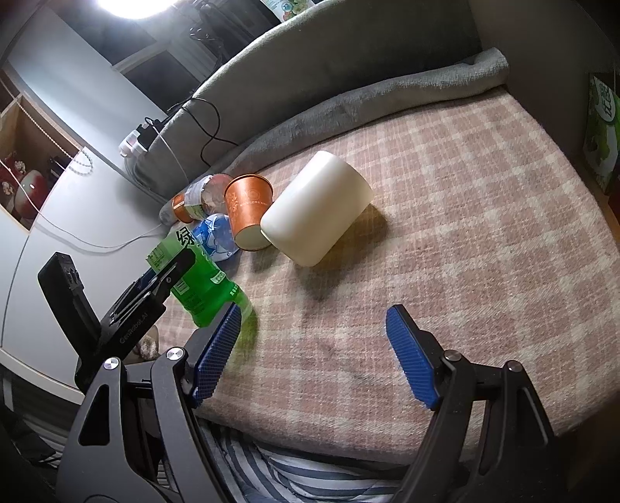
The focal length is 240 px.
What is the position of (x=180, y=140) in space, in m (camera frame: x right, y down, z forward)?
(-0.282, -0.225, 0.423)

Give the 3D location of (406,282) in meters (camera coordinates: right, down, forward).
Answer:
(0.076, 0.030, 0.179)

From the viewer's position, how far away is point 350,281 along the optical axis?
0.210 m

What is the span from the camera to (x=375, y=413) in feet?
0.457

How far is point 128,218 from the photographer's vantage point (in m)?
0.538

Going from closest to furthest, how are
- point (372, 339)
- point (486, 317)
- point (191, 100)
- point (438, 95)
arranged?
point (486, 317)
point (372, 339)
point (438, 95)
point (191, 100)

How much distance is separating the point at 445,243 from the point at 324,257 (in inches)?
4.67

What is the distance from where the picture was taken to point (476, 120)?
207 mm

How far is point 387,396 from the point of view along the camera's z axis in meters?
0.140

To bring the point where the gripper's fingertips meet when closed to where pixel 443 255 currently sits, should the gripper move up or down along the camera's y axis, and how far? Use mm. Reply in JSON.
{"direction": "up", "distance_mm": 28}

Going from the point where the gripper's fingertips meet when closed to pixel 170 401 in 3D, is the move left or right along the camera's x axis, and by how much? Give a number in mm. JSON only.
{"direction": "left", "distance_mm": 41}

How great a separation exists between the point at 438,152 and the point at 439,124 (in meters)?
0.055

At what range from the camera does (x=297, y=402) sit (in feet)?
0.573

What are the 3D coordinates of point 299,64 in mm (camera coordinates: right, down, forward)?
(-19, -273, 285)

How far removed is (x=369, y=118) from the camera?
307mm

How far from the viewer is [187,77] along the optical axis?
83.2cm

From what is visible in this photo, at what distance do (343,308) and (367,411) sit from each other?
0.090m

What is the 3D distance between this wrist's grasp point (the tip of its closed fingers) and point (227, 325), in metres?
0.050

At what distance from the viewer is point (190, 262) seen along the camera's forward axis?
197mm

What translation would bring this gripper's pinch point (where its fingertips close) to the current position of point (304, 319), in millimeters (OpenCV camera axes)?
(-7, 33, 85)

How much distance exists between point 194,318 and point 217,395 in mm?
103

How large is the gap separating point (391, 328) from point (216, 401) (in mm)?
238

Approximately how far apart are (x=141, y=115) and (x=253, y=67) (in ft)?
1.940

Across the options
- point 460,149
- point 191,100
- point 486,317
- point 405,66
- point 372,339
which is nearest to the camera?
point 486,317

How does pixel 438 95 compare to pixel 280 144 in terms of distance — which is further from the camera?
pixel 280 144

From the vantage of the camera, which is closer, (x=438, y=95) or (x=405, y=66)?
(x=438, y=95)
